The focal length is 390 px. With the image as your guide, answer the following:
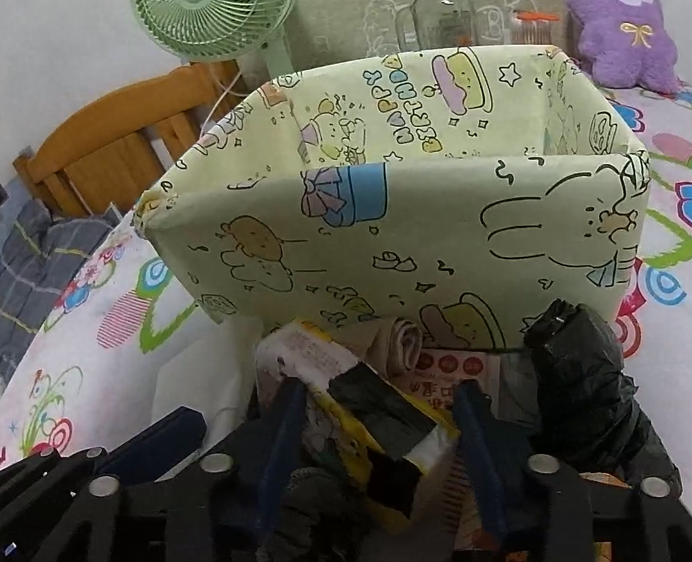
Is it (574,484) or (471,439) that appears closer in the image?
(574,484)

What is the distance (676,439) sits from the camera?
106 millimetres

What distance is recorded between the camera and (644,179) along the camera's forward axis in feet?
0.278

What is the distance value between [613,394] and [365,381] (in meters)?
0.079

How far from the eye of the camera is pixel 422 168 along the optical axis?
0.105 m

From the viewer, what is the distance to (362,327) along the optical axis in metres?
0.158

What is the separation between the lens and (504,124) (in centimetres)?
21.8

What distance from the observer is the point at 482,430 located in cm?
8.8

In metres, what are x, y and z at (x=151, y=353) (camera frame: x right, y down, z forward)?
(-0.131, 0.047, 0.234)

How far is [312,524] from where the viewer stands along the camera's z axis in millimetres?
105

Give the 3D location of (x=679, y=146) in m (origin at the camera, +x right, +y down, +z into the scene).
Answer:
(0.287, -0.122, 0.232)

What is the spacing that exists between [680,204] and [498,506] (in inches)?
9.93

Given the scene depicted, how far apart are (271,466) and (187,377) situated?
0.327 ft

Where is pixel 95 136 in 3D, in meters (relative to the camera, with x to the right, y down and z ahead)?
(-0.622, -0.354, 0.762)

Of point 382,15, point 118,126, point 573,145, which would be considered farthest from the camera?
point 118,126

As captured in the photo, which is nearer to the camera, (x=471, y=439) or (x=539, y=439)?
(x=471, y=439)

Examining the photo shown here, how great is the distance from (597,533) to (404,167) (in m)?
0.105

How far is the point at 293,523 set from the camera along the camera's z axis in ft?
0.339

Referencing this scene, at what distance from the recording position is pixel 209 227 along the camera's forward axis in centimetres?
13.5

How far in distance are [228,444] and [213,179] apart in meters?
0.144

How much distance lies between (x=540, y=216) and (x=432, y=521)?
0.373ft

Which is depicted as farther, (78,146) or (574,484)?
(78,146)

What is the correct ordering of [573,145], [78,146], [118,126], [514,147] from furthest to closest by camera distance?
[78,146]
[118,126]
[514,147]
[573,145]
